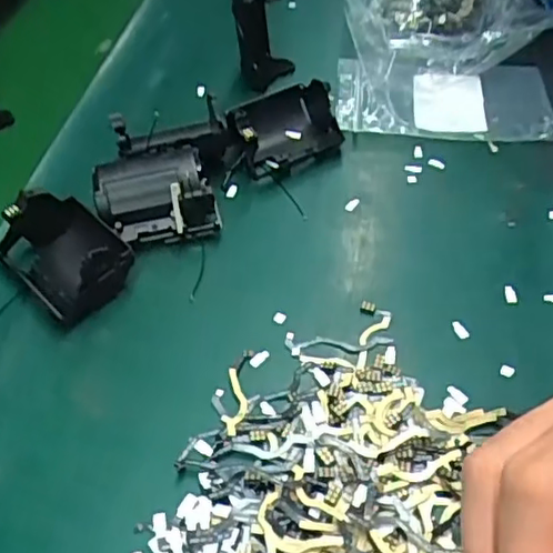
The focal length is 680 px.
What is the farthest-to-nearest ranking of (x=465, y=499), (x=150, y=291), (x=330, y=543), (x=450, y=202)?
(x=450, y=202), (x=150, y=291), (x=330, y=543), (x=465, y=499)

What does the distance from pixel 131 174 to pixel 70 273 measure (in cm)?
6.7

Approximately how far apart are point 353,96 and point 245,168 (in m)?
0.100

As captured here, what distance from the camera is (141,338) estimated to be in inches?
14.47

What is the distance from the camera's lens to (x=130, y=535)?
0.295 metres

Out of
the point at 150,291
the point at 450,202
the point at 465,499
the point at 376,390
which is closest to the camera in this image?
the point at 465,499

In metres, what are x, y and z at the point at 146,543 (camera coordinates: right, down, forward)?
(-0.056, 0.115, 0.291)

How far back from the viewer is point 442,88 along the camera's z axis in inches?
19.88

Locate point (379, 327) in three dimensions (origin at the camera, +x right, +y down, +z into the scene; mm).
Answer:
(55, 27, 366)

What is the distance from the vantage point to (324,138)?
1.522ft

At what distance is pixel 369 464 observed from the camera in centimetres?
30.8

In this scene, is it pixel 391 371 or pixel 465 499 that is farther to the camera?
pixel 391 371

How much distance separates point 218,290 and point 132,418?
3.50 inches

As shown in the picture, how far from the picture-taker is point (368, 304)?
0.373m

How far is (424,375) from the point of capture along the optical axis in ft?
1.123

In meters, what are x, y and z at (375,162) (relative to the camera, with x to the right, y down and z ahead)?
(0.067, -0.076, 0.457)

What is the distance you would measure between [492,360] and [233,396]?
0.438 feet

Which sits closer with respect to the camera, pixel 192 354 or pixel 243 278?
pixel 192 354

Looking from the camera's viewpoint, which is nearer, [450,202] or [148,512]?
[148,512]

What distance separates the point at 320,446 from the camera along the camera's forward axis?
0.316m

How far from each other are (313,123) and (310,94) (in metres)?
0.019

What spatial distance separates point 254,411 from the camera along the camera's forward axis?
33.3 cm
